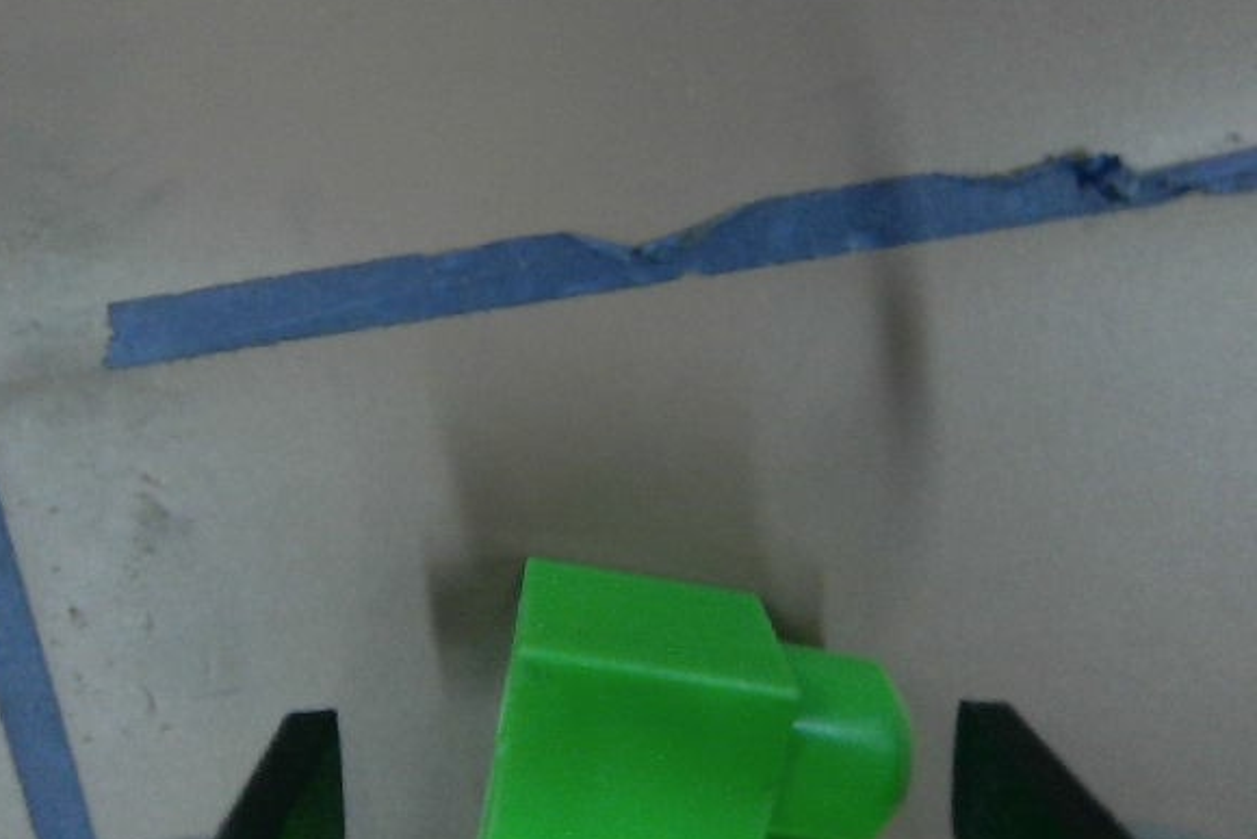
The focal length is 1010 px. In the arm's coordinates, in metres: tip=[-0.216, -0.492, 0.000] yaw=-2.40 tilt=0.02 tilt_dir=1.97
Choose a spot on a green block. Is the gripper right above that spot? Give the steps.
Green block: at (681, 751)
Where the gripper would land: (642, 729)
Error right in the picture ≈ 0.004 m
Error up in the picture ≈ 0.010 m (as if seen from straight overhead; perspective puts the point's pixel below the landing spot)
Picture right, in the arm's axes = (cos(yaw), sin(yaw)) = (cos(-2.40), sin(-2.40)) = (-0.737, -0.675)
Picture up, in the arm's axes = (-sin(yaw), cos(yaw)) = (0.675, -0.737)
Move = error right · picture right + error up · picture up = 0.004 · (-0.737, -0.675) + 0.010 · (0.675, -0.737) = (0.004, -0.010) m
New position = tip + move = (-0.216, -0.492) + (0.004, -0.010) = (-0.212, -0.502) m
Length of the move = √(0.004² + (-0.010)²) = 0.011 m
Lined up (within 0.02 m)? 0.011 < 0.02, so yes
